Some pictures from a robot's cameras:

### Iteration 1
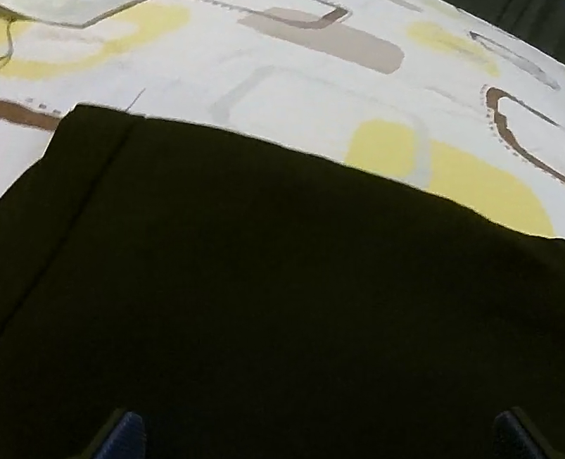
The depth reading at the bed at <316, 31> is 0.482 meters.
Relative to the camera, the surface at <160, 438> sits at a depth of 0.113 meters.
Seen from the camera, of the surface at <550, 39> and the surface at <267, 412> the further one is the surface at <550, 39>.

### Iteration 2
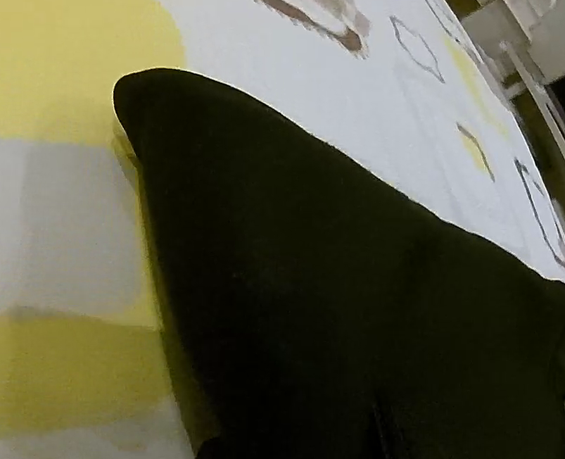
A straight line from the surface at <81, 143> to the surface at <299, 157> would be 0.077 meters long.
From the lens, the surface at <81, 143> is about 0.136 meters away.
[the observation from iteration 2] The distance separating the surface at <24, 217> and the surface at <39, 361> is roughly 0.043 meters.
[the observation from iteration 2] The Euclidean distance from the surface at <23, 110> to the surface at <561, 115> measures 2.107 meters.
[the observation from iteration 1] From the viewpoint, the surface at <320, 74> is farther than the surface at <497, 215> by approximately 0.093 meters.
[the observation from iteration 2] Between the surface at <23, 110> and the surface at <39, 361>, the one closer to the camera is the surface at <39, 361>.
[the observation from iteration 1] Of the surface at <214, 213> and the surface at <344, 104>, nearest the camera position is the surface at <214, 213>.
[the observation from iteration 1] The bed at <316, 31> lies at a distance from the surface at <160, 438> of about 0.483 meters.
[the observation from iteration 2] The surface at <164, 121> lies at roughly 0.136 meters from the camera.
